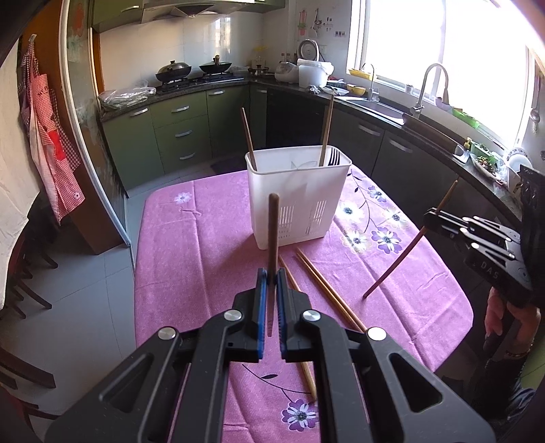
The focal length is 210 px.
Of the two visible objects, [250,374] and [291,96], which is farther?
[291,96]

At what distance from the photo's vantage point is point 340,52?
1228 millimetres

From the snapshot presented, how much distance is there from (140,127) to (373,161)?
1627 millimetres

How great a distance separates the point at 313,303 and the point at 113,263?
140.1 cm

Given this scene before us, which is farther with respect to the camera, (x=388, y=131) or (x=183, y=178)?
(x=183, y=178)

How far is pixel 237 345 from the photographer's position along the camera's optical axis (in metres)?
0.065

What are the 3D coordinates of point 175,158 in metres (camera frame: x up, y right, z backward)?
(0.572, -0.830, -1.658)

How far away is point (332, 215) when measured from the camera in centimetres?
34.5

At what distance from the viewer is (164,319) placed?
0.263 metres

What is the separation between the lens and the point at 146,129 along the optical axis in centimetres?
132.3

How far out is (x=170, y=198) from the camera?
461mm

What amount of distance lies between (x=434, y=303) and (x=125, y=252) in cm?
158.8

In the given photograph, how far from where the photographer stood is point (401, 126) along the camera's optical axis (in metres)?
0.754

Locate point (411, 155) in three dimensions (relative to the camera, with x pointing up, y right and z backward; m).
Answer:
(0.303, 0.627, -0.741)

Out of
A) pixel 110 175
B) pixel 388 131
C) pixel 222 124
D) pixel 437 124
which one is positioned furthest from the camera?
pixel 222 124

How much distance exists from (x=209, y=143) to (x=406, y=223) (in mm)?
1755

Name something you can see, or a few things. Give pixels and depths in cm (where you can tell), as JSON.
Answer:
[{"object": "brown chopstick", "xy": [273, 232]}, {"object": "utensil holder", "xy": [296, 201], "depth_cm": 29.6}, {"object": "desk", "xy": [191, 245], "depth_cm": 36.4}]

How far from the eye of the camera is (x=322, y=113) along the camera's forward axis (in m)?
1.084
